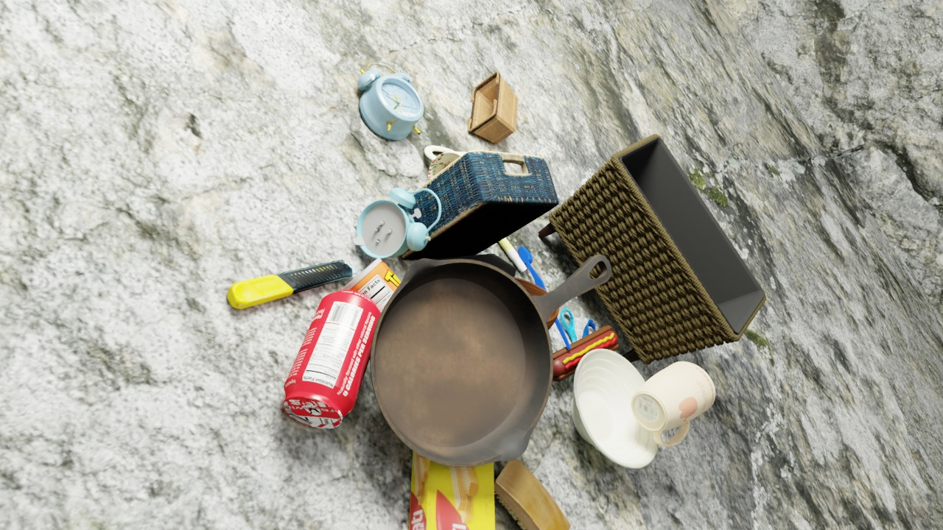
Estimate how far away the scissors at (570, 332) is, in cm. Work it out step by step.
Opposite edges: (564, 308), (564, 377)
Real size parallel to the image plane ~ 10.9 cm
Size in pixels = 377 - 308 = 69 px
Focal length ~ 680 px
Depth = focal length * real size / size in pixels = 680 * 10.9 / 69 = 107.4 cm
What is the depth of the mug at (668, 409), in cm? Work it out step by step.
Opposite edges: (644, 429), (704, 369)
Real size parallel to the image plane ~ 12.2 cm
Size in pixels = sqrt((704 - 644)**2 + (429 - 369)**2) = 85 px
Depth = focal length * real size / size in pixels = 680 * 12.2 / 85 = 97.6 cm
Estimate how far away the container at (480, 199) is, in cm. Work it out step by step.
Opposite edges: (402, 256), (549, 168)
Real size parallel to the image plane ~ 22.7 cm
Size in pixels = sqrt((549 - 402)**2 + (256 - 168)**2) = 171 px
Depth = focal length * real size / size in pixels = 680 * 22.7 / 171 = 90.3 cm
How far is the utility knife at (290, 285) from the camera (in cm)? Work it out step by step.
Opposite edges: (226, 298), (352, 268)
Real size parallel to the image plane ~ 14.9 cm
Size in pixels = sqrt((352 - 226)**2 + (298 - 268)**2) = 130 px
Depth = focal length * real size / size in pixels = 680 * 14.9 / 130 = 77.9 cm
